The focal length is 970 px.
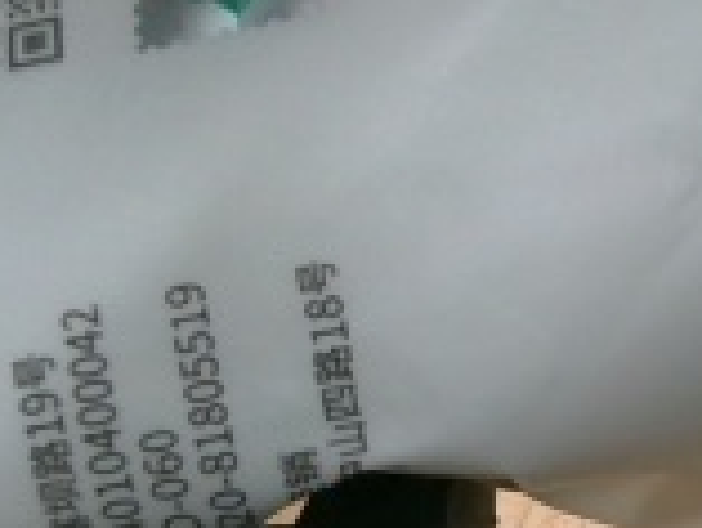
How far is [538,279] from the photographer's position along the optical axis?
6.5 cm

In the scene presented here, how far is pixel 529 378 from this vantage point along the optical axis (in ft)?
0.223

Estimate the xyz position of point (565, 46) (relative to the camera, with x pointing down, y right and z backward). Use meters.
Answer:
(-0.015, 0.014, -0.065)

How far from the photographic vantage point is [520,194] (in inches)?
2.55

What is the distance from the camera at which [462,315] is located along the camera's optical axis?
0.067 m

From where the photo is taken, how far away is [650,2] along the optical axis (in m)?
0.065

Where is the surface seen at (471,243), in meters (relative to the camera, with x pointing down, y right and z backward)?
(-0.001, 0.008, -0.066)

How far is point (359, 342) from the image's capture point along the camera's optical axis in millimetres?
69

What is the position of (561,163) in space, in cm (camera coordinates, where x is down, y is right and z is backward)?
(-0.7, 1.4, -6.4)

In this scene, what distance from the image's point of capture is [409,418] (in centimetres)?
7.0

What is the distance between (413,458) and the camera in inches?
2.82

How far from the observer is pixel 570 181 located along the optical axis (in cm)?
6.4
